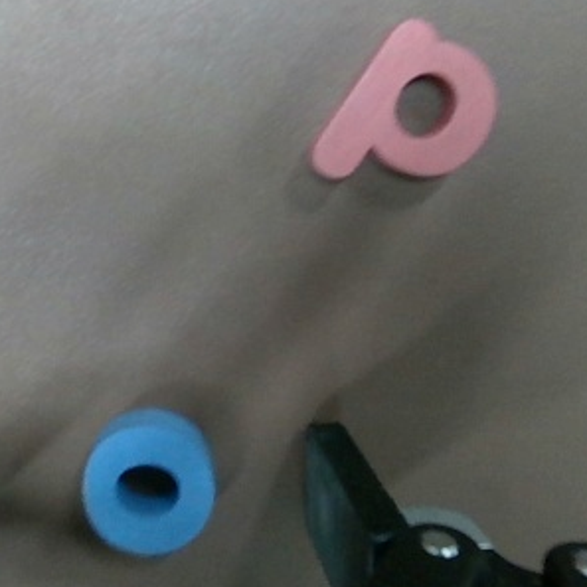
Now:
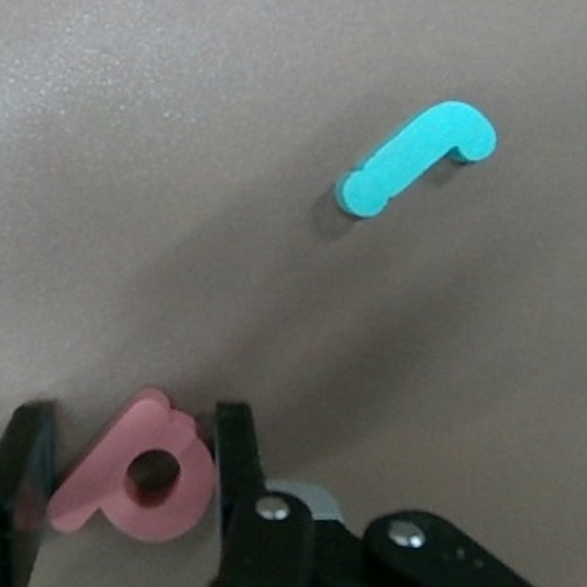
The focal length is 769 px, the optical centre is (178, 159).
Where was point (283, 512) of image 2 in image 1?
on the gripper
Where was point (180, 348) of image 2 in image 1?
out of view
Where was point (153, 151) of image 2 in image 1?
out of view
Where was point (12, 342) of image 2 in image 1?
[206, 9]
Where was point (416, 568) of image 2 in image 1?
on the gripper
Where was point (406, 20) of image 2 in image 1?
out of view
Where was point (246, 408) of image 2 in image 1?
on the gripper
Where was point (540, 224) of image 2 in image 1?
out of view
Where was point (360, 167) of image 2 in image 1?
out of view
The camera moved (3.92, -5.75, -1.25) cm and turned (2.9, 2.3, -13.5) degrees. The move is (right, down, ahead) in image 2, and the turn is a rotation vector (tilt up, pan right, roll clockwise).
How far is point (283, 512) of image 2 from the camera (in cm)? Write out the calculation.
In image 1: it moves with the camera, so can't triangulate
Depth by eye ≈ 11.6 cm
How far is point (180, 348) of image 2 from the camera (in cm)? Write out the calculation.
In image 1: out of view, so can't triangulate
Depth by eye ≈ 15.9 cm
